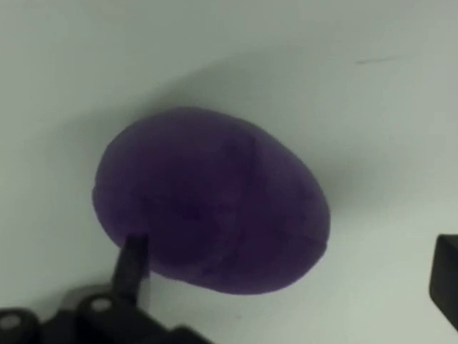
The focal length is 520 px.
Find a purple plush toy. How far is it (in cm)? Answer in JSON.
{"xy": [202, 185], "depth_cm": 16.0}
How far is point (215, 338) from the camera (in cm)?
24.0
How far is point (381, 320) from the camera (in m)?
0.234
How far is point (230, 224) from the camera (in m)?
0.164
